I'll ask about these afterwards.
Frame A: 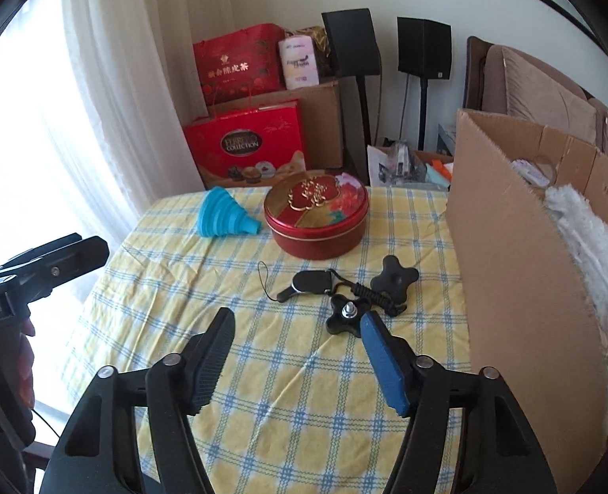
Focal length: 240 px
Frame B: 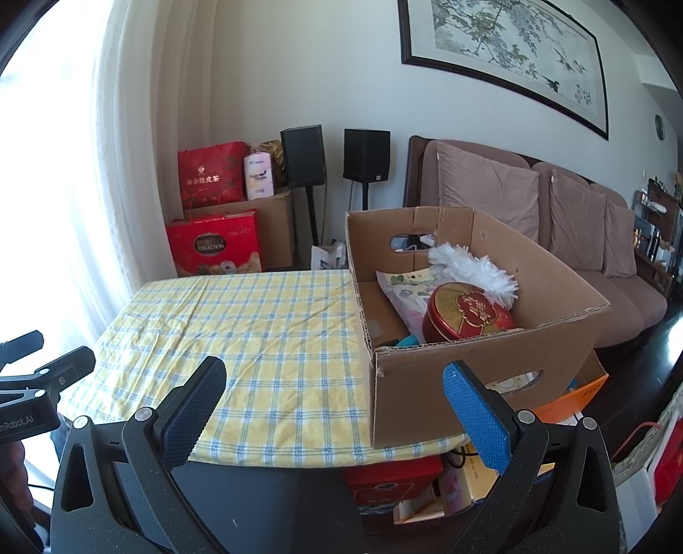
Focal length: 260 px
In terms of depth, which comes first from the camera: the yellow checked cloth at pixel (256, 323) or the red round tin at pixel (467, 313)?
The nearer one is the red round tin.
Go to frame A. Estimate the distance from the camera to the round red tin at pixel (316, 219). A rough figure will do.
Somewhere near 228 mm.
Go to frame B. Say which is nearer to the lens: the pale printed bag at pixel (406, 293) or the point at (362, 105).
The pale printed bag at pixel (406, 293) is closest.
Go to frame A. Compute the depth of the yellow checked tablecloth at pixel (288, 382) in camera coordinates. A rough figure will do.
About 171 mm.
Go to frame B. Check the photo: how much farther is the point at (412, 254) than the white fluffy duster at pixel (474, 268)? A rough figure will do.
Roughly 112 mm farther from the camera.
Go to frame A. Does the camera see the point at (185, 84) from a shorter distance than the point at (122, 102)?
no
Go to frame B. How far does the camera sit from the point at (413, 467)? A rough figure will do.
Maybe 290 mm.
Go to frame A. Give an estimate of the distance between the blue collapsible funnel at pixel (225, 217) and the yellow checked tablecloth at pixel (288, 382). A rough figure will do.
They're about 194 mm apart.
